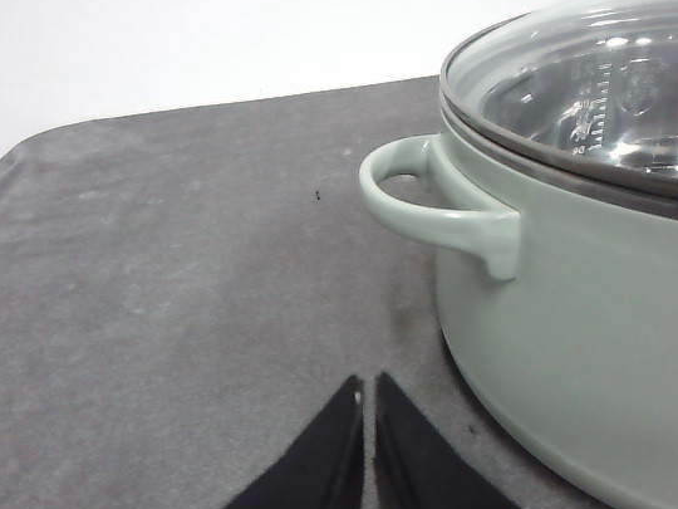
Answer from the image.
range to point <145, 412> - 11.8 inches
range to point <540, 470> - 9.3 inches
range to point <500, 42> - 10.6 inches
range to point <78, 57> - 27.7 inches
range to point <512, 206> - 6.7 inches
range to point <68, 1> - 26.4 inches
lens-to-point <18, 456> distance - 11.3 inches
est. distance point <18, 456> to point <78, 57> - 21.8 inches
